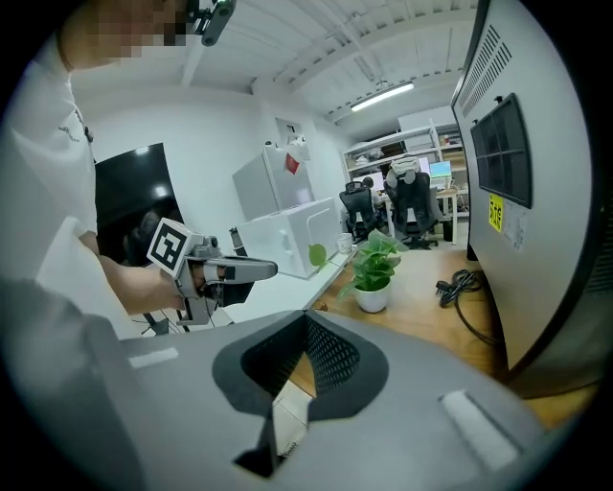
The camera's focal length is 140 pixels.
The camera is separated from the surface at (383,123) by 2.816 meters.
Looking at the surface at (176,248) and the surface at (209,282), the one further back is the surface at (209,282).
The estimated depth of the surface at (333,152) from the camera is 2.651 meters.
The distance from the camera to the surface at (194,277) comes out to 0.172 meters.
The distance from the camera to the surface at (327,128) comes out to 2.529 meters.
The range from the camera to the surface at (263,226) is 0.563 meters.
